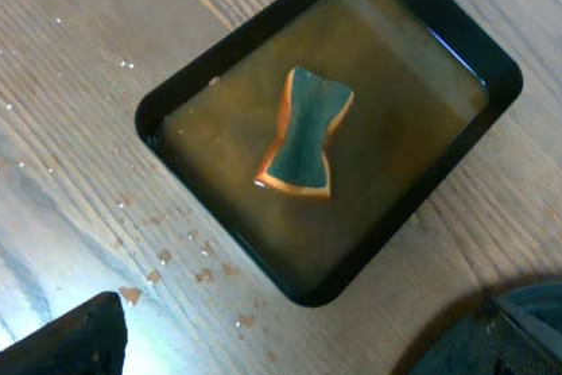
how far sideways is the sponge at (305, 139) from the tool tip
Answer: The sideways correction needed to align the end effector with the sponge at (305, 139) is 4 mm right.
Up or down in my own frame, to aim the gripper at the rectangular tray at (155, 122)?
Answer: For pointing at the rectangular tray at (155, 122), the required vertical shift in gripper coordinates is down.
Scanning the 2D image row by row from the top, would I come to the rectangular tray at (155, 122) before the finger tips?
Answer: Yes.
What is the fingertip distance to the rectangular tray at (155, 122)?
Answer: From the fingertips, the distance to the rectangular tray at (155, 122) comes to 261 mm.
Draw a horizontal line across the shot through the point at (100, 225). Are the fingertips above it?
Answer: No.
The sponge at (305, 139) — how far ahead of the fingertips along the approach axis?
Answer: Looking down the gripper's axis, the fingertips are behind the sponge at (305, 139) by 225 mm.
